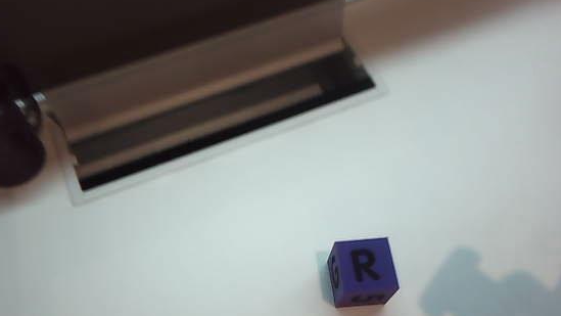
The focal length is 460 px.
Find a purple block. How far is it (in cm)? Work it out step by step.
Pixel: (361, 265)
Endpoints: (330, 275), (395, 270)
Span in pixels = sqrt((395 - 330)^2 + (275 - 270)^2) = 65 px
Real span ≈ 6.1 cm
Distance from the camera = focal length * real span / span in pixels = 460 * 6.1 / 65 = 43.2 cm
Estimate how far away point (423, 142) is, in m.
0.540
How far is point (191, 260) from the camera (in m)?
0.483
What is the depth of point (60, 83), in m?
0.518
